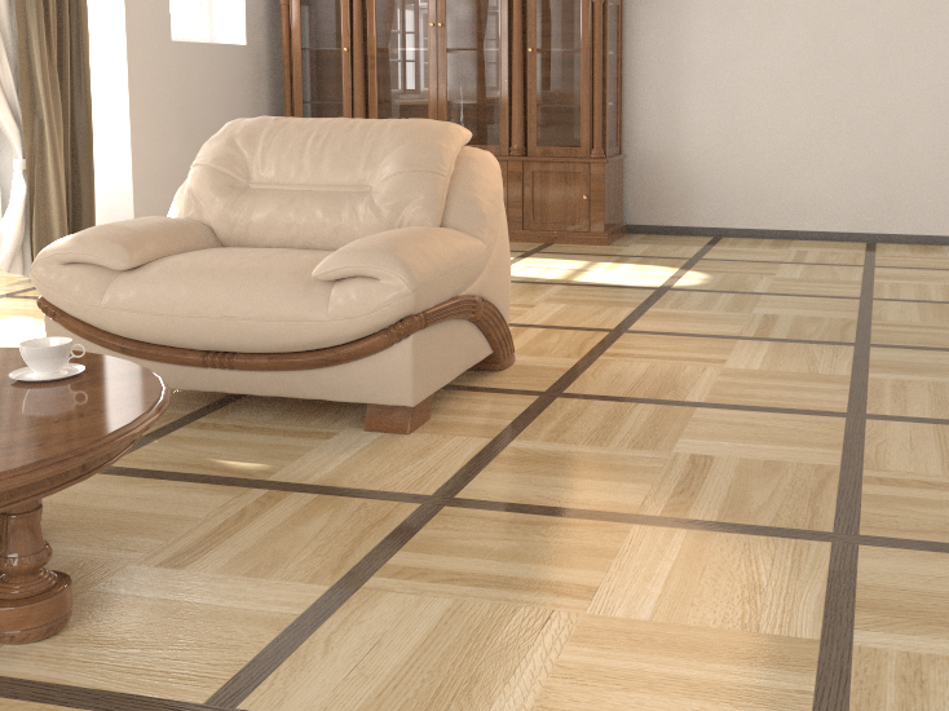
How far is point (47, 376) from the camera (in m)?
2.508
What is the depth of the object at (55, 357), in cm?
250.6
